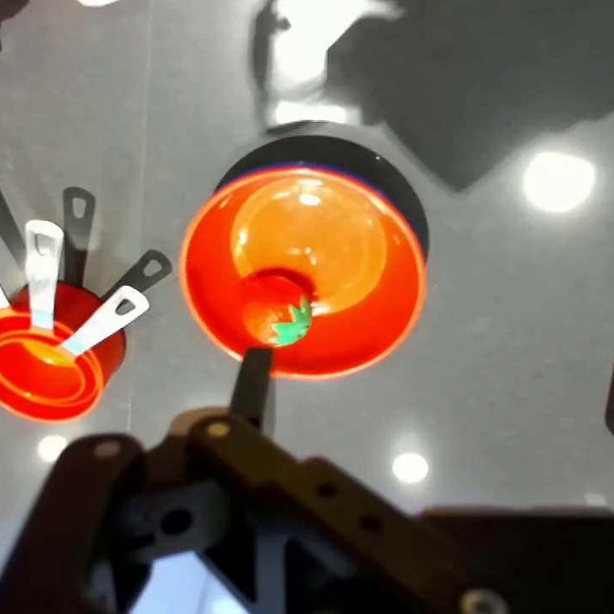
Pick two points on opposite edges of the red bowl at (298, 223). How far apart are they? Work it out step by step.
Physical size: about 14.0 cm
Opposite edges: (181, 256), (424, 289)
Size in pixels = sqrt((424 - 181)^2 + (289 - 256)^2) = 245 px
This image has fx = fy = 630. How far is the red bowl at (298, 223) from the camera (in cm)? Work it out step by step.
Distance = focal length * physical size / size in pixels = 630 * 14.0 / 245 = 36.0 cm
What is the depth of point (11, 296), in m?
0.43
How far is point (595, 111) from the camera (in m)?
0.35
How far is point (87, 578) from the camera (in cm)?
8.0
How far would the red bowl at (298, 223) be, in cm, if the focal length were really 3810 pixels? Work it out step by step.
Distance = focal length * physical size / size in pixels = 3810 * 14.0 / 245 = 217.7 cm
